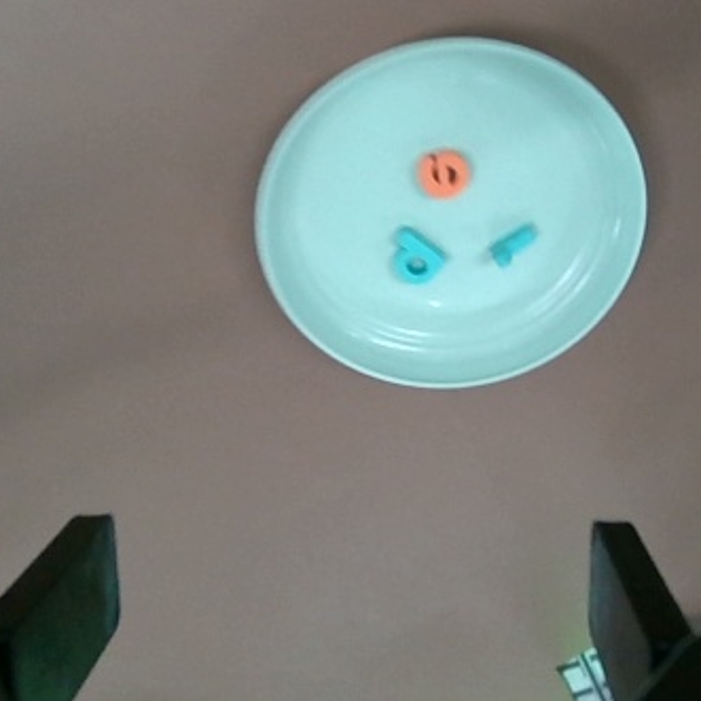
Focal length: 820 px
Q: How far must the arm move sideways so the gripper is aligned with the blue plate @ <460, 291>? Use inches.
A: 1.5 right
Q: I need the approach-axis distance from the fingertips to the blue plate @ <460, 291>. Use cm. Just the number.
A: 29.8
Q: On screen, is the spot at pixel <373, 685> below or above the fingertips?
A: below
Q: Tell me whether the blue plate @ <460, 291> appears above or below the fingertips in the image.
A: above
